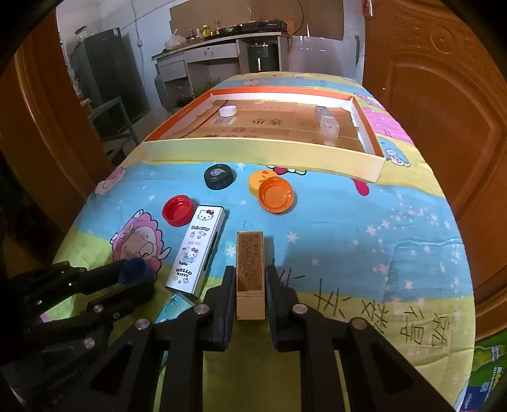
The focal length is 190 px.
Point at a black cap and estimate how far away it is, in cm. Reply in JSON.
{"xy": [219, 176], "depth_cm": 18.9}
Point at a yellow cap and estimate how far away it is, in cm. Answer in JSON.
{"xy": [257, 176], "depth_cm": 18.3}
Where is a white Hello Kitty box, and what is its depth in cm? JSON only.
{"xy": [192, 260], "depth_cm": 13.8}
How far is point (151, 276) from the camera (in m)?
0.136
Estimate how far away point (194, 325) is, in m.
0.068
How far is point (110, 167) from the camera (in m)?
0.269
